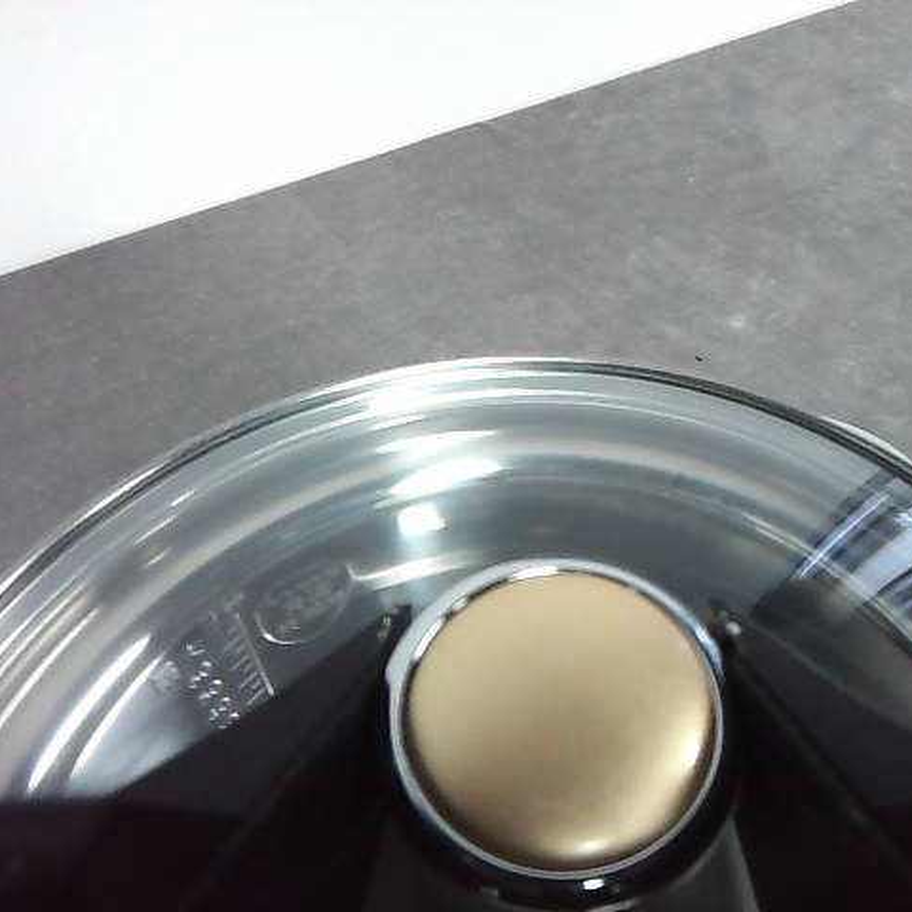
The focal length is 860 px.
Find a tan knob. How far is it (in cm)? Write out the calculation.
Position in the image: (563, 711)
Edges: (455, 614), (672, 830)
Apparent size = sqrt((672 - 455)**2 + (830 - 614)**2) = 306 px
Physical size ~ 3.8 cm
Distance = focal length * physical size / apparent size = 860 * 3.8 / 306 = 10.7 cm
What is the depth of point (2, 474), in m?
0.406
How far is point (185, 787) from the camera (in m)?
0.080
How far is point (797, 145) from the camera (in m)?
0.618
